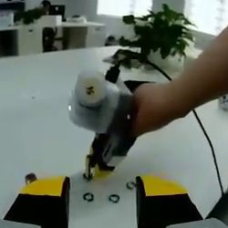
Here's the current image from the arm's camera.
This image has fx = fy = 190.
depth from camera for the potted plant near <161, 38>
Tell me briefly.
Depth: 86.1 cm.

If I'm looking through this camera, how far away is point <45, 75>? Tell me briefly.
Roughly 78.6 cm.

Depth of point <94, 39> from the viewer? Tell me briefly.
The depth is 330.6 cm.

What depth would a depth sensor at the camera report for point <136, 51>? Tell me briefly.
Estimated at 95.6 cm.

What's the camera's distance to point <22, 46>? Tell me briefly.
Approximately 262.2 cm.

